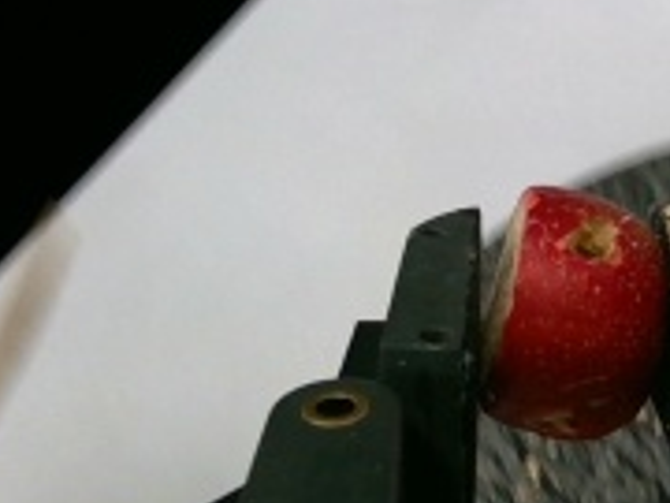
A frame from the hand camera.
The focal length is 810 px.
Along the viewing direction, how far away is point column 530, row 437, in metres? 0.201 m.
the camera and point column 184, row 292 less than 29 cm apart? No.
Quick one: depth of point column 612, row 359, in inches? 3.4 in.
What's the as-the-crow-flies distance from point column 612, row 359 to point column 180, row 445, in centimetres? 24.7 cm.
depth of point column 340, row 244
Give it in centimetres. 31.8 cm.
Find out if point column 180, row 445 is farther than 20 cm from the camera Yes.
